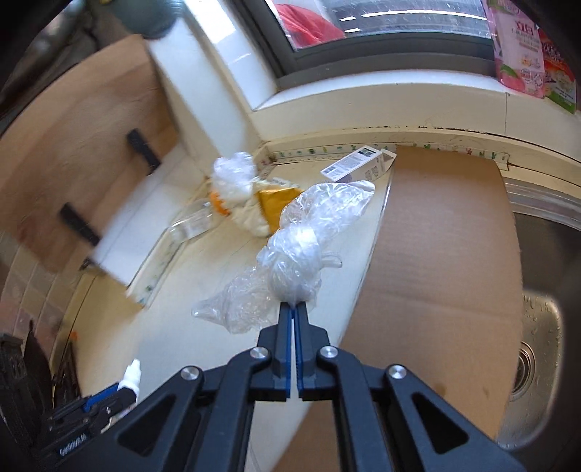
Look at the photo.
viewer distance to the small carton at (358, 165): 25.5 cm
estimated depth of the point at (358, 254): 22.2 cm
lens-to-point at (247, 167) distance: 27.0 cm
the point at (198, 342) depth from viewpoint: 23.5 cm
